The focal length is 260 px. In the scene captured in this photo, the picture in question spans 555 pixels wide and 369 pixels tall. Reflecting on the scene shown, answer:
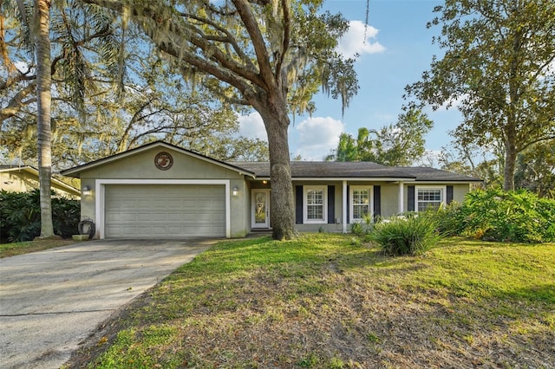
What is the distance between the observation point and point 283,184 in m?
7.38

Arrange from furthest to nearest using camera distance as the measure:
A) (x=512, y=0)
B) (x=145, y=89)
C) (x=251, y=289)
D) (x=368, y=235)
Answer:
1. (x=145, y=89)
2. (x=512, y=0)
3. (x=368, y=235)
4. (x=251, y=289)

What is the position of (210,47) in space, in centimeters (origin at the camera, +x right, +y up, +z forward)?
(-178, 364, 686)

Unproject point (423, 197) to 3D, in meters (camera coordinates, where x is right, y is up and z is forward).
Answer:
(6.48, -0.56, 11.49)

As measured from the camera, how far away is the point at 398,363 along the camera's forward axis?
224cm

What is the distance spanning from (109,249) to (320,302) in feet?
22.0

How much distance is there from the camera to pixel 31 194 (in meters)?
9.84

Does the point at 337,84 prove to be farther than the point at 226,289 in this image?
Yes

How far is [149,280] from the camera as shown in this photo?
4500 millimetres

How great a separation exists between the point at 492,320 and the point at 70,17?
45.0ft

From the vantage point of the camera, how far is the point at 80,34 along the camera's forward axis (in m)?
9.71

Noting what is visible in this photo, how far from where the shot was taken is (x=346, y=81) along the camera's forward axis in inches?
340

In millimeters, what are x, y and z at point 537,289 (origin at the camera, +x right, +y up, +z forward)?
(3813, -1547, 3803)

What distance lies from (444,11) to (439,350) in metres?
11.9

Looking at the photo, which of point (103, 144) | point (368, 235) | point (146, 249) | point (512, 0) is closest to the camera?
point (368, 235)

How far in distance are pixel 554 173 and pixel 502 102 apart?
1232 cm

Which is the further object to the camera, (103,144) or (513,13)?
(103,144)

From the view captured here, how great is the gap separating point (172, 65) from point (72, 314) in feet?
21.7

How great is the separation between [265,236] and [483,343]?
6796mm

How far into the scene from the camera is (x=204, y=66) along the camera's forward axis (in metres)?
7.07

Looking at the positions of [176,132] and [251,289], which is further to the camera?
[176,132]

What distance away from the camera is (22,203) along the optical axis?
372 inches

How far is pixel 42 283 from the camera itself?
4.46 metres
